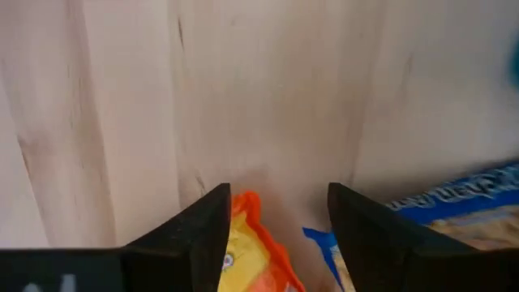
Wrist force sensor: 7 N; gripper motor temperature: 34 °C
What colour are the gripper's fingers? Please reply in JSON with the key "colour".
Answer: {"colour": "black"}
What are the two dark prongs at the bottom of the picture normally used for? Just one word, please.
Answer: Gripping
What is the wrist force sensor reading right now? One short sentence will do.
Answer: The wrist force sensor reads 7 N.
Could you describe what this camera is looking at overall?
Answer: The view shows a pale wooden surface with visible plank lines, seen from above and a little blurry. Two dark gripper fingers reach in from the bottom edge, near a couple of shiny, colourful packet-like items. A bit of something teal also peeks in at the right edge.
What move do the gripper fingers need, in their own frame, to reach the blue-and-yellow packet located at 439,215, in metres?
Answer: right: 0.068, down: 0.011, back: 0.001
